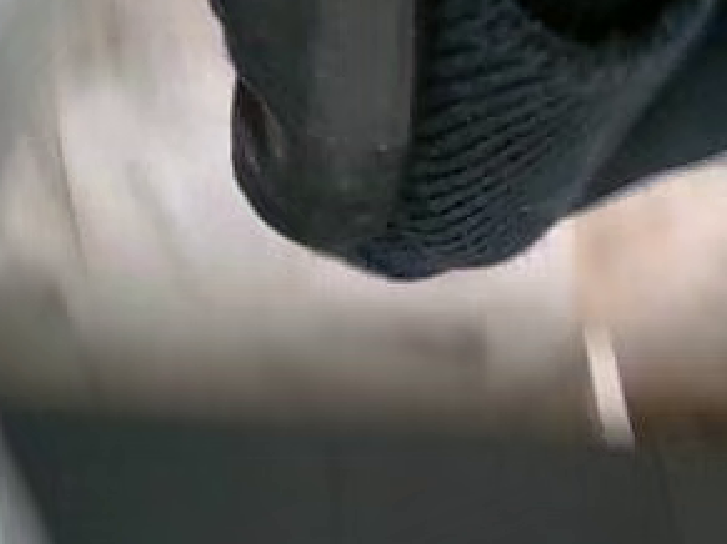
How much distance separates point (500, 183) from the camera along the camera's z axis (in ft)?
0.227

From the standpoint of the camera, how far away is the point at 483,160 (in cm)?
6.7

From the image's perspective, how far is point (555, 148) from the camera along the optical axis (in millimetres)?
67

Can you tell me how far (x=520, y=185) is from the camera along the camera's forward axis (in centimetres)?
7.0

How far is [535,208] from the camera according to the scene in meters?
0.074
